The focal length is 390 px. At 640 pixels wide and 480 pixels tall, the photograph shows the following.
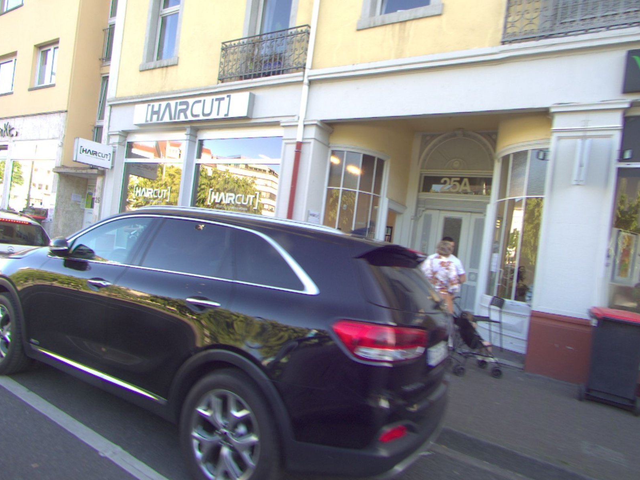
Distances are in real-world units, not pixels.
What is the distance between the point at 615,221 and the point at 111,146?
1169cm

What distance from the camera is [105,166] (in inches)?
431

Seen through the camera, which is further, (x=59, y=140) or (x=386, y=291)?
(x=59, y=140)

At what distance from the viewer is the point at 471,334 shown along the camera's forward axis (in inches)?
199

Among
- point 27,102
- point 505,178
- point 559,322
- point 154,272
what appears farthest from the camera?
point 27,102

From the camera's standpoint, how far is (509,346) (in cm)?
613

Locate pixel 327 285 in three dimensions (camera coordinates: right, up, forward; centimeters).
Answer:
(4, -25, 224)

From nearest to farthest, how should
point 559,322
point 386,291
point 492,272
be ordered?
point 386,291, point 559,322, point 492,272

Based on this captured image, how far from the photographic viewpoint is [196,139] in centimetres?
964

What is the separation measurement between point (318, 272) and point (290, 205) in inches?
213

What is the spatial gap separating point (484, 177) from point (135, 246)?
7710 millimetres

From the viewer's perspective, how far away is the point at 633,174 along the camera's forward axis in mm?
5161

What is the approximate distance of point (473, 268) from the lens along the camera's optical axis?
8.88 metres

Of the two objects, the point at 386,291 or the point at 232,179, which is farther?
the point at 232,179

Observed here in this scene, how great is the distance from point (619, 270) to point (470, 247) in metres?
3.23

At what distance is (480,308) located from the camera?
7.20 m

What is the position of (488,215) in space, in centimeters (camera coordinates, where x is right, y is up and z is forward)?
(370, 52, 864)

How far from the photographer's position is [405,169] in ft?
29.9

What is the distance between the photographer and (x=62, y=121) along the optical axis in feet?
41.9

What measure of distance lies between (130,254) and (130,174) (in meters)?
9.49

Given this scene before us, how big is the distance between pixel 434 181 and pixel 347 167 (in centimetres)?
409

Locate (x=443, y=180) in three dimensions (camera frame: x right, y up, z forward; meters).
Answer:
(2.89, 1.34, 9.23)

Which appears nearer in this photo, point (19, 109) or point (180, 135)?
point (180, 135)
